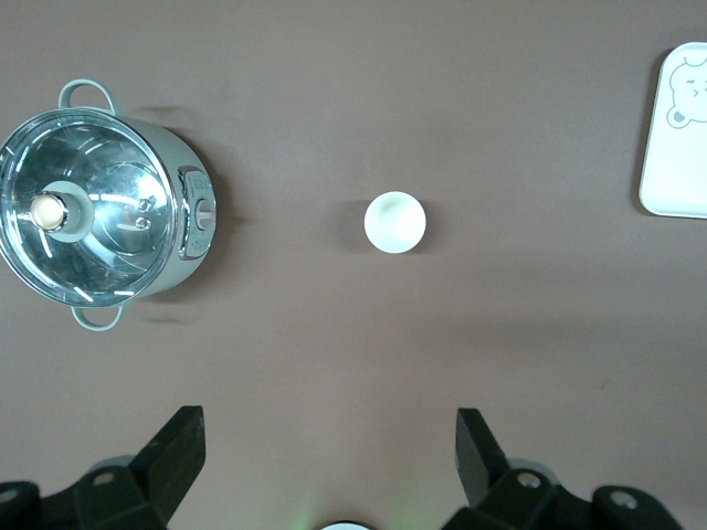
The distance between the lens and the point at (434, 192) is 61.0 cm.
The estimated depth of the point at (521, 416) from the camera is 65.1 cm.
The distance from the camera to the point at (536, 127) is 58.6 cm.
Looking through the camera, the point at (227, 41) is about 60.0 cm away.
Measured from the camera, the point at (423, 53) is 58.3 cm away.
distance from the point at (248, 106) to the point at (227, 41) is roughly 9.3 cm
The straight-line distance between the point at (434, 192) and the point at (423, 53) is 18.9 cm.
